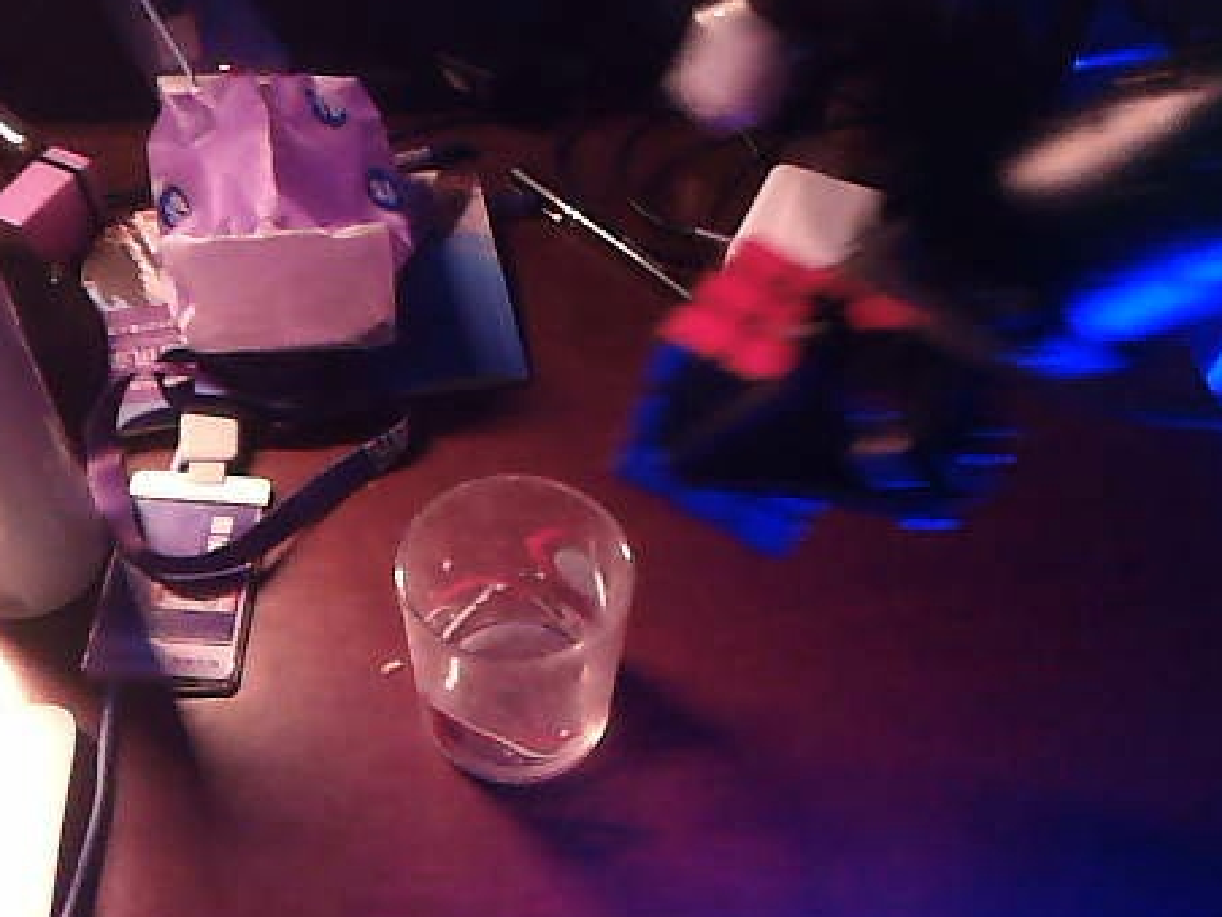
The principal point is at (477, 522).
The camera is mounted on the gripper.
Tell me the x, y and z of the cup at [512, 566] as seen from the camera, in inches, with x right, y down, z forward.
(0.5, 0.7, 18.2)

